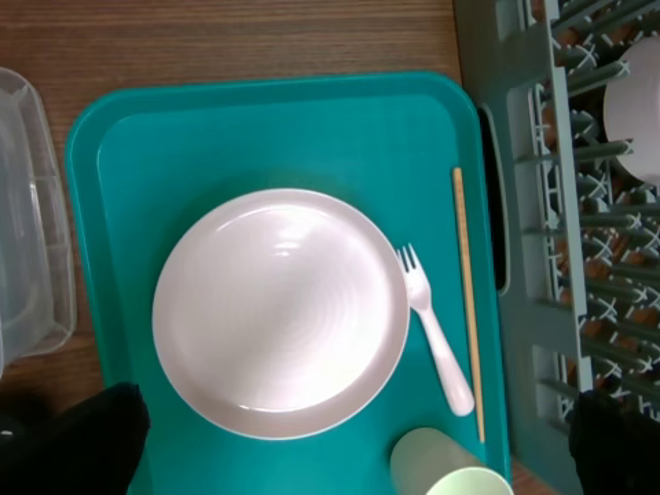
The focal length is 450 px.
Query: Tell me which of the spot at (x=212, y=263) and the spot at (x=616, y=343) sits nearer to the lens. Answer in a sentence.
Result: It looks like the spot at (x=212, y=263) is nearer.
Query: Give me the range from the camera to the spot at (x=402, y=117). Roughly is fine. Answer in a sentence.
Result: I'd say 0.35 m.
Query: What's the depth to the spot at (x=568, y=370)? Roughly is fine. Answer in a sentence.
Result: Its depth is about 0.31 m.
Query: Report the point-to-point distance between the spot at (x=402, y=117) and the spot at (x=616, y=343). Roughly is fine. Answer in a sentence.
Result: It's about 0.29 m.
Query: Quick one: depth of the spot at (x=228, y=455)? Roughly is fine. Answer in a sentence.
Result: The camera is 0.35 m from the spot at (x=228, y=455).
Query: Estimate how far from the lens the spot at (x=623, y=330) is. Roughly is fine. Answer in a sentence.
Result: The camera is 0.38 m from the spot at (x=623, y=330).
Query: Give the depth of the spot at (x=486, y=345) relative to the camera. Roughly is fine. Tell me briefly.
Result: About 0.37 m.
